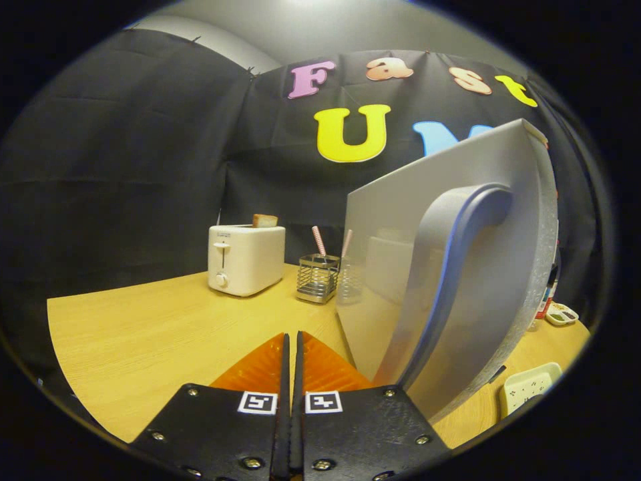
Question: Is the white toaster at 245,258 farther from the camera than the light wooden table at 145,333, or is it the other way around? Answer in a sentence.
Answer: In this photo, of the white toaster at 245,258 and the light wooden table at 145,333, the more distant one is the white toaster.

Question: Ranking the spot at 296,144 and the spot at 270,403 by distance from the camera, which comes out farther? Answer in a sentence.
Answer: In terms of distance to the camera, between the spot at 296,144 and the spot at 270,403 the larger belongs to the spot at 296,144.

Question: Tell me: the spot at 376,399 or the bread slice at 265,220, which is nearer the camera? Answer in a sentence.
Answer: In this photo, of the spot at 376,399 and the bread slice at 265,220, the one closer to the camera is the spot at 376,399.

